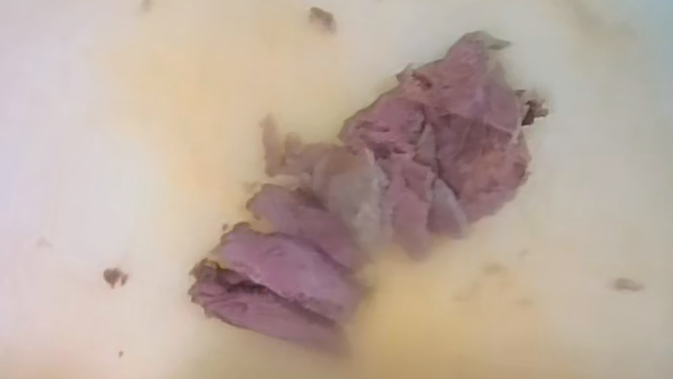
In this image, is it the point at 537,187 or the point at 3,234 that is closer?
the point at 537,187

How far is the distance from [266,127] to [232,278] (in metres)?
0.06

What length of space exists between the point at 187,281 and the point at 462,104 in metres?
0.12

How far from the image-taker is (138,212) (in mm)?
235

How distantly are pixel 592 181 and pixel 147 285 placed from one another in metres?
0.16

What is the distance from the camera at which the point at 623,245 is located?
0.22 m

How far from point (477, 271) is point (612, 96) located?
7.4 cm

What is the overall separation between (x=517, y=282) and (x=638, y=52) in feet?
0.28

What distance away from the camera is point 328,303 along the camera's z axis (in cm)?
21.9

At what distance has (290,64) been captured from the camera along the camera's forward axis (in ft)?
0.73

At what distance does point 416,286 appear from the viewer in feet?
0.73

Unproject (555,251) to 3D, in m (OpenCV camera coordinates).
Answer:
(0.076, 0.021, 0.221)

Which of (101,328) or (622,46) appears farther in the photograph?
(101,328)

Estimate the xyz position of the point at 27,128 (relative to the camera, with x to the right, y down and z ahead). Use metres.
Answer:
(-0.115, -0.023, 0.238)

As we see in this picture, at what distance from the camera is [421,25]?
21.6 cm

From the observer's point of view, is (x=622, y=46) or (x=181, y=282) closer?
(x=622, y=46)

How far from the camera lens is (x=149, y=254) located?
0.772 ft

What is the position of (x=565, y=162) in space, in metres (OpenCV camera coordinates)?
(0.078, -0.009, 0.217)

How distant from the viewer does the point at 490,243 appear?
0.22 metres

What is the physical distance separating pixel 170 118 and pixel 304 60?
0.176 feet

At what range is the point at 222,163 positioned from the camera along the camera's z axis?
230 millimetres
